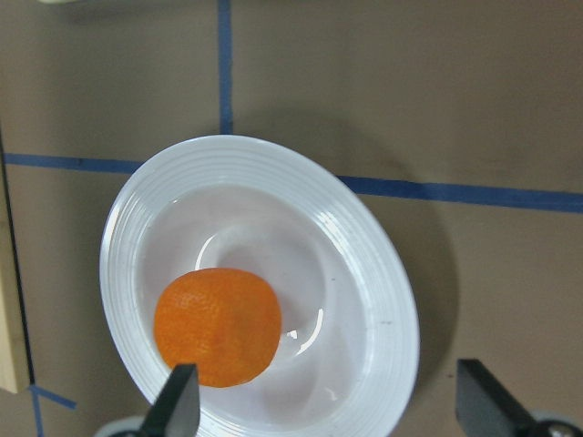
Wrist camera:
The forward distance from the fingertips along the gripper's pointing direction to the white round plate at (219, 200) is 117 millimetres.
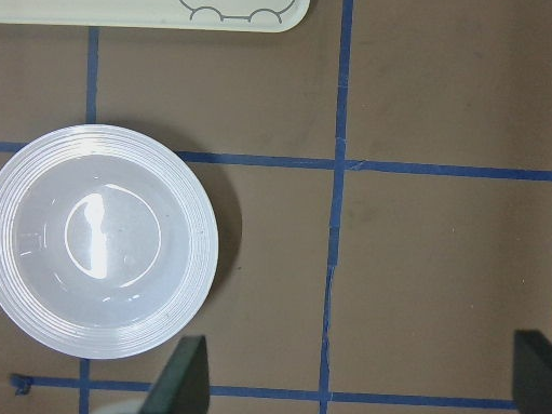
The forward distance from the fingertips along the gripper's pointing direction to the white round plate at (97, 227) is 333 millimetres.
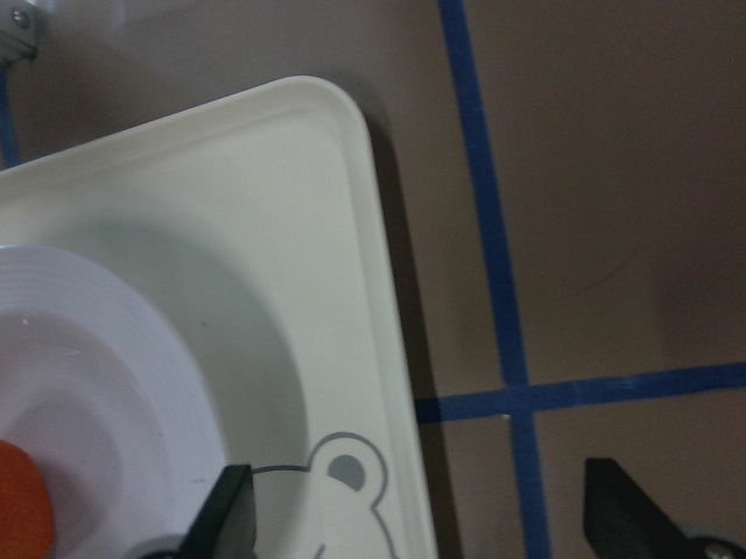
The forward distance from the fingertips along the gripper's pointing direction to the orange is 91 millimetres.
